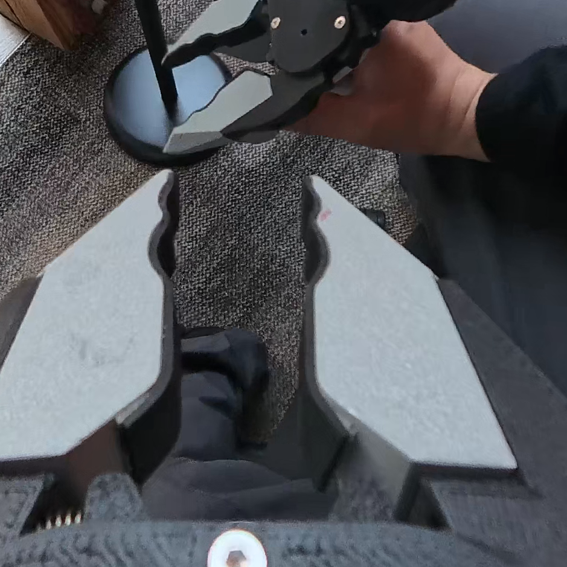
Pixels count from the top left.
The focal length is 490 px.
I want to know how far the thin black pole stand @ [145, 112] is from the camera.
roughly 81.3 cm

quick q: pixel [194, 0] farther from cam than pixel [210, 496]?
yes

Check whether pixel [208, 454] lies at a greater depth than pixel [102, 119].
no

Does pixel [352, 55] appear closer to the camera than pixel [11, 375] in this picture?
no

